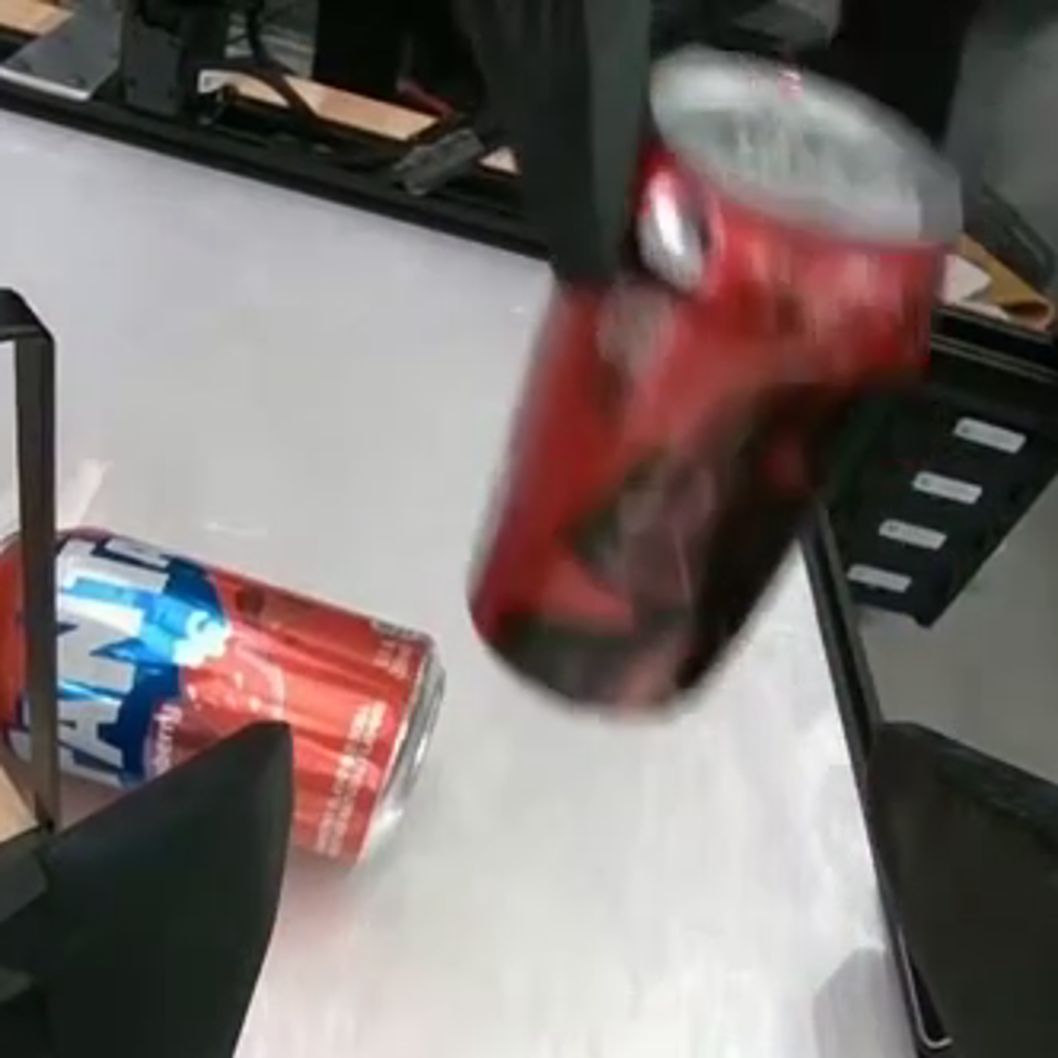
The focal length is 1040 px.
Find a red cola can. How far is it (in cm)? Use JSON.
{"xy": [702, 364], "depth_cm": 15.9}
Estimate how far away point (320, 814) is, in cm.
25.8
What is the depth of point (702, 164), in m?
0.151
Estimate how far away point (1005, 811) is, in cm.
8.2
